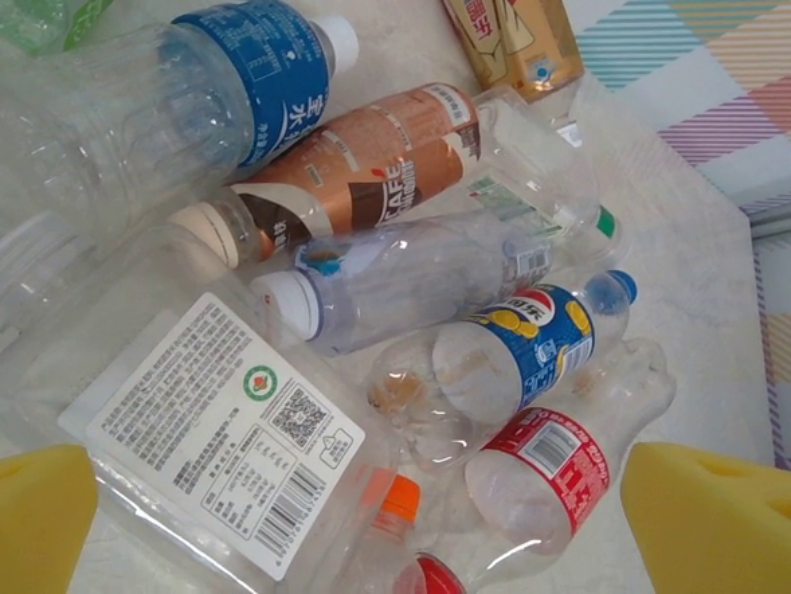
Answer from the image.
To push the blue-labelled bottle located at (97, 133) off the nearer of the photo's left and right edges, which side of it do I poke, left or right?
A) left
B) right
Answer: B)
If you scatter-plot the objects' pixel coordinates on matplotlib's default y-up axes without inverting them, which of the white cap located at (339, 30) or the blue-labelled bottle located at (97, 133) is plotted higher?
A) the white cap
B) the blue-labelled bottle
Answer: B)
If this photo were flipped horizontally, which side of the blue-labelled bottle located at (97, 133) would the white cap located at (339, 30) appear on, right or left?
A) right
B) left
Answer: B)
